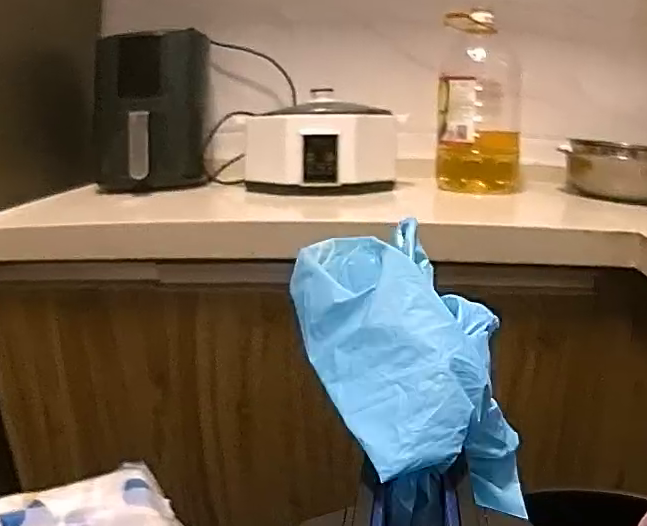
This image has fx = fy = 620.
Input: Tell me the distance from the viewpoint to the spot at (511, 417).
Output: Approximately 81.2 centimeters
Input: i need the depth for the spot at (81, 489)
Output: Approximately 47.0 centimeters
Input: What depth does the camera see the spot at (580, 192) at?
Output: Approximately 114.6 centimeters
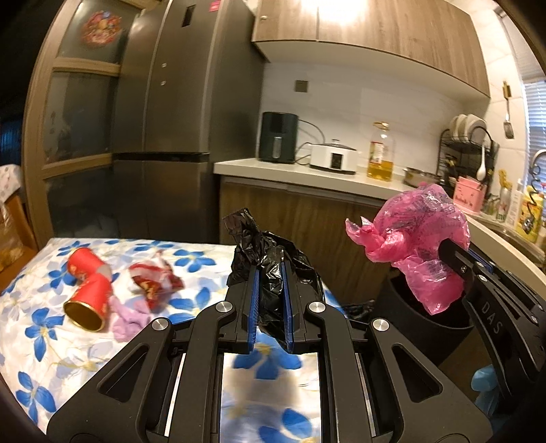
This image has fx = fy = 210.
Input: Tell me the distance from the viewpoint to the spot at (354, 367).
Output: Approximately 4.5 centimeters
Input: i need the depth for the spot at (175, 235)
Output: Approximately 97.2 centimeters
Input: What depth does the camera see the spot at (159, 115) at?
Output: Approximately 78.7 centimeters
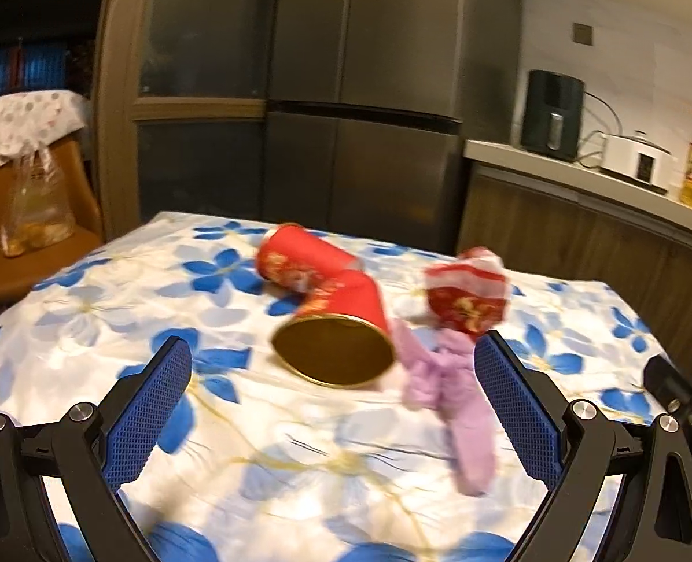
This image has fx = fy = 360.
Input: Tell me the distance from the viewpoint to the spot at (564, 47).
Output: Approximately 98.0 centimeters
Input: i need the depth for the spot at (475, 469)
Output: Approximately 17.9 centimeters
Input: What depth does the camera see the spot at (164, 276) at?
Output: Approximately 33.1 centimeters
